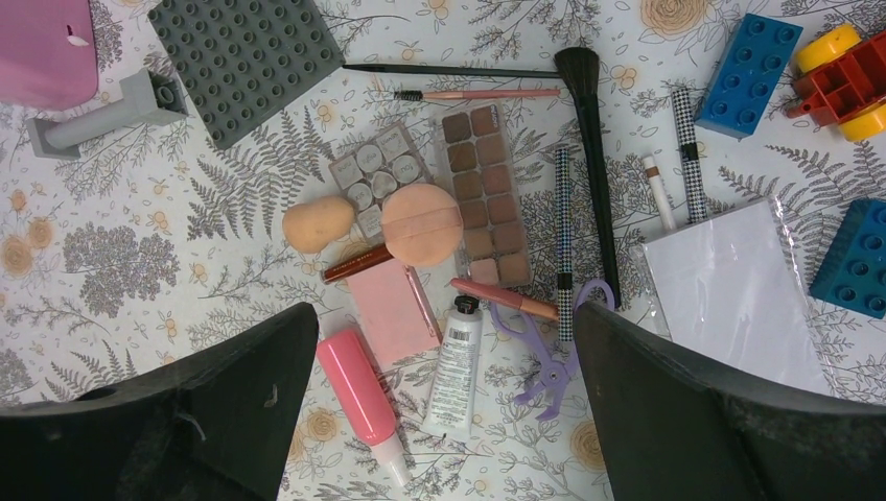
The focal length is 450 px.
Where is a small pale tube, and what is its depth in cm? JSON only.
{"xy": [450, 406], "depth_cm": 34.0}
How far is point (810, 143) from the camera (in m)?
0.276
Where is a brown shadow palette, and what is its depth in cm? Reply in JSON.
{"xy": [471, 135], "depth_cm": 32.0}
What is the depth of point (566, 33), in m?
0.302
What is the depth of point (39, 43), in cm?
35.1
